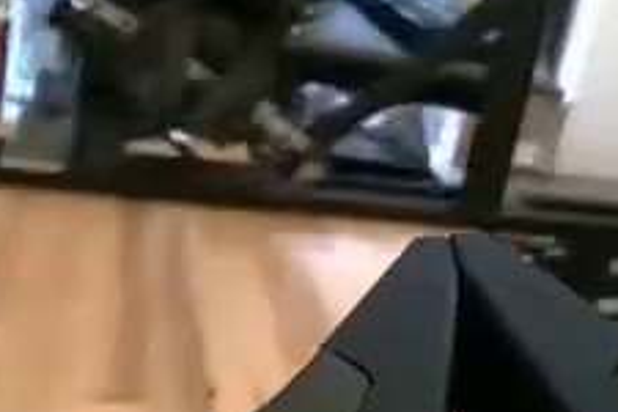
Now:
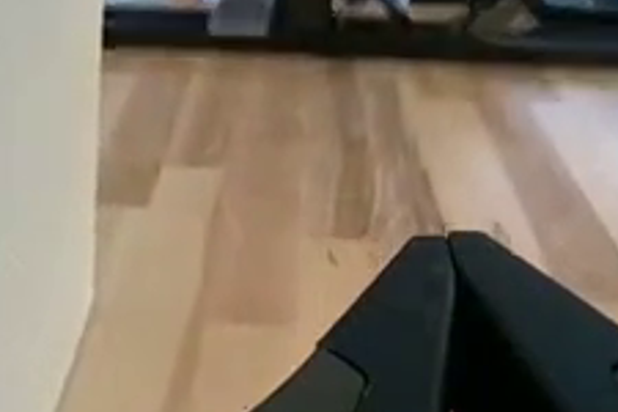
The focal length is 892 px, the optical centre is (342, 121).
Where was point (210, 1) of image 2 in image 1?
[7, 127]
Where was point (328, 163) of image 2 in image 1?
[109, 315]
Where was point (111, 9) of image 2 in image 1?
out of view
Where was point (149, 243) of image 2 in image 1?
out of view
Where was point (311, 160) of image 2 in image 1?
[93, 311]
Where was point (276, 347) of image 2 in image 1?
out of view
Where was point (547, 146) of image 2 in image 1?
[319, 301]
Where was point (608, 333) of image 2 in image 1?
on the gripper
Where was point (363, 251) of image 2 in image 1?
out of view
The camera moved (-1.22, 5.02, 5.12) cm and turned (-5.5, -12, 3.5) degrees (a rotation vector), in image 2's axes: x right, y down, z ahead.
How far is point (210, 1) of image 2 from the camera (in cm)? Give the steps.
Same point in image 1: (7, 127)
Lens distortion: small
With the camera's turn undone = (7, 127) rotated by (5.5, 12, -3.5) degrees = (205, 57)
Parallax in y = 57 - 1 = 56 px
Pixels from centre = 57 - 121 = -64 px
Depth = (focal length × move down - pixels from centre × move ahead) / parallax = (892 × 5.02 - (-64) × 5.12) / 56 = (4477.84 - (-327.68)) / 56 = 4805.52 / 56 = 85.8 cm
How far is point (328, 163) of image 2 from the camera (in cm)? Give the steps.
Same point in image 1: (109, 315)
Lens distortion: small
With the camera's turn undone = (109, 315) rotated by (5.5, 12, -3.5) degrees = (312, 230)
Parallax in y = 230 - 163 = 67 px
Pixels from centre = 230 - 121 = 109 px
Depth = (focal length × move down - pixels from centre × move ahead) / parallax = (892 × 5.02 - 109 × 5.12) / 67 = (4477.84 - 558.08) / 67 = 3919.76 / 67 = 58.5 cm
